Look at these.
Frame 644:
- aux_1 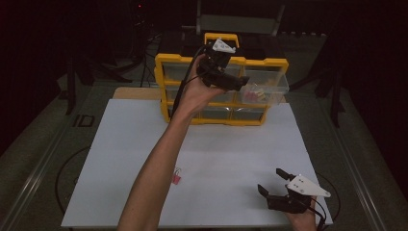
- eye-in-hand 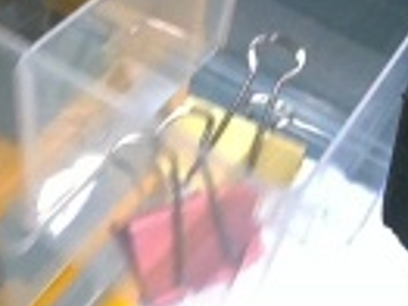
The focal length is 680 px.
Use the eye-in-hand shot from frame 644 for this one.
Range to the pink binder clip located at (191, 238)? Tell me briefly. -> Maybe 6.7 inches.
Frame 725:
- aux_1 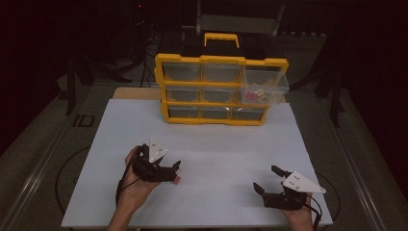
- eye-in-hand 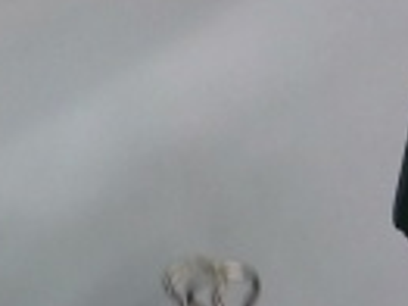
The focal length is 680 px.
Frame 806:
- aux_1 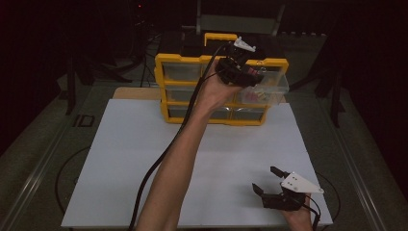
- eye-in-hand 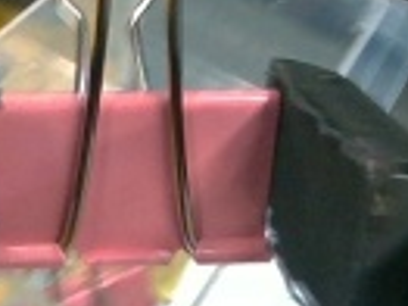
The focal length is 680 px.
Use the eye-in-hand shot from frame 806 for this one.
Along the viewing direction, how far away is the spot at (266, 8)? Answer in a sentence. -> It's roughly 7.7 inches from the lens.
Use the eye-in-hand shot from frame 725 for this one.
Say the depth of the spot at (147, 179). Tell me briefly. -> Maybe 8.9 inches.
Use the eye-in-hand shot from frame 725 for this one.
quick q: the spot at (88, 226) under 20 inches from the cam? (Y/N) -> Y
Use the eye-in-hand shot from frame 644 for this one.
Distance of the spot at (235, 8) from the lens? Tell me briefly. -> Somewhere near 10.2 inches.
